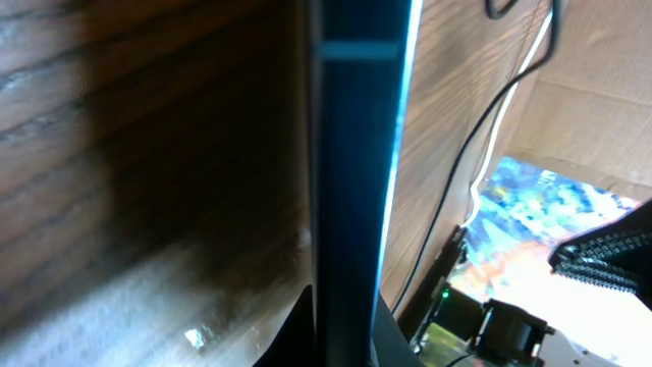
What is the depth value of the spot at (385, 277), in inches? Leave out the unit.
11.6
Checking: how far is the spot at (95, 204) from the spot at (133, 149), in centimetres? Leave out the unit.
1.3
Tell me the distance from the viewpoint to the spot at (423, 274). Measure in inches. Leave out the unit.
19.1
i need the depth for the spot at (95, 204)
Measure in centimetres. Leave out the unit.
6.3
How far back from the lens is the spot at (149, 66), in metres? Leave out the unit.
0.060
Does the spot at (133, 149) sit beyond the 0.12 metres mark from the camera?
No
